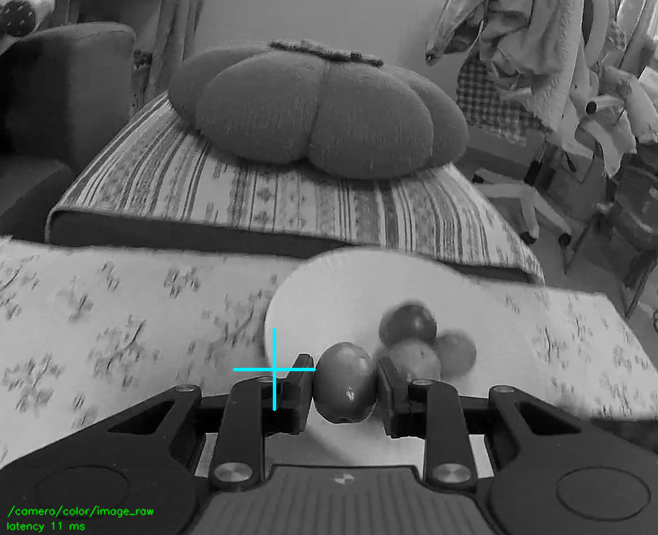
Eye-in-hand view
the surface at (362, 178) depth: 35.9 centimeters.
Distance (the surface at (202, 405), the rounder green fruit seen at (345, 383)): 5.6 centimeters.
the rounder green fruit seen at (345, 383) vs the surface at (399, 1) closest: The rounder green fruit seen at (345, 383).
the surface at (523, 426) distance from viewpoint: 7.0 centimeters.
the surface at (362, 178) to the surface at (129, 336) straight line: 25.4 centimeters.
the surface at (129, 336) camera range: 23.5 centimeters.
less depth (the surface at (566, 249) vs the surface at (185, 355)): The surface at (185, 355).
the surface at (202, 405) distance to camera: 9.4 centimeters.
